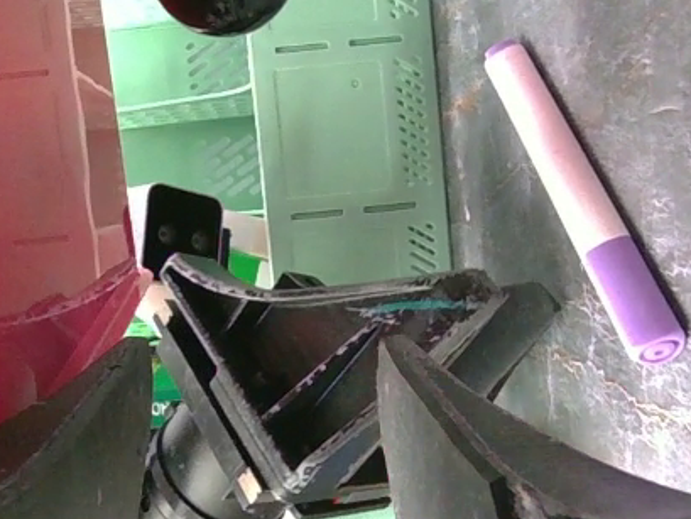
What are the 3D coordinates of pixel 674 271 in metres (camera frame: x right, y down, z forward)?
(0.073, 0.003, 0.172)

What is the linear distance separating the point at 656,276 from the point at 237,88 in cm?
41.3

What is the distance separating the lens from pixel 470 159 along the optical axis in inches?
12.53

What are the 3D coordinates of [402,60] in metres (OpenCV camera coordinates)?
(0.026, -0.094, 0.351)

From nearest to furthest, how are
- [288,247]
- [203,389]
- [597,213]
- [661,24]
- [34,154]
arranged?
[34,154] → [661,24] → [597,213] → [203,389] → [288,247]

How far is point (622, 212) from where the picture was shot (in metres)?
0.192

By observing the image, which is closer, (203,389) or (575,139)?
(575,139)

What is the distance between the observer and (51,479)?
0.255 ft

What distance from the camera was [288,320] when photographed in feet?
0.807

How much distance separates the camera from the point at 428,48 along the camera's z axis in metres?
0.352

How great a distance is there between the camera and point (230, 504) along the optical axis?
26.0cm

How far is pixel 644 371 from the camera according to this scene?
0.623 ft

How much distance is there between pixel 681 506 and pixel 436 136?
299 millimetres

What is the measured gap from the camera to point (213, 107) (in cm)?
54.6

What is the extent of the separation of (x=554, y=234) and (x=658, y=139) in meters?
0.068

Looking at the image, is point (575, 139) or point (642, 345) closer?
point (642, 345)

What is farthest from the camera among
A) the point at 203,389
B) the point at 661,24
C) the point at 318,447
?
the point at 203,389

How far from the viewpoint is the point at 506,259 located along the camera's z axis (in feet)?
0.937

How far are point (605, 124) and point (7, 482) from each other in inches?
6.74

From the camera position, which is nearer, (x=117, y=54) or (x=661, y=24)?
(x=661, y=24)

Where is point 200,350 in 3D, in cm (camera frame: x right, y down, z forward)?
(-5.3, 3.3, 25.9)

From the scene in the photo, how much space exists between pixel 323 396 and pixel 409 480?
11.7 centimetres

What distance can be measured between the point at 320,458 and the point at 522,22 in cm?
15.3
